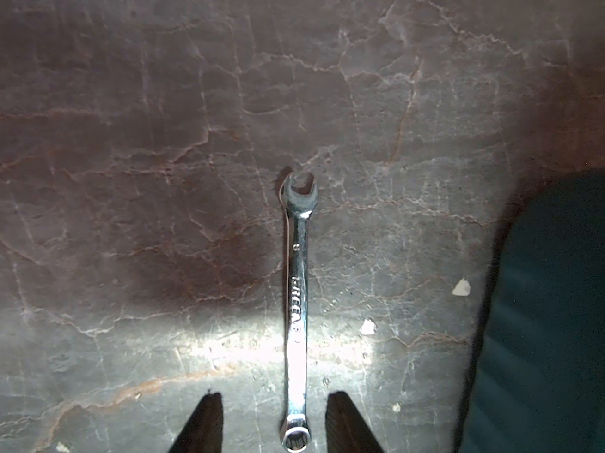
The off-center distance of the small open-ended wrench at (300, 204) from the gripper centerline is 1.1 centimetres to the right.
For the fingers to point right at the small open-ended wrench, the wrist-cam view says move up.
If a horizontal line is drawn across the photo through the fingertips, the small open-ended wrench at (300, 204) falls above it.
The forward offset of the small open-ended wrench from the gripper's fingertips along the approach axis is 6.0 centimetres.
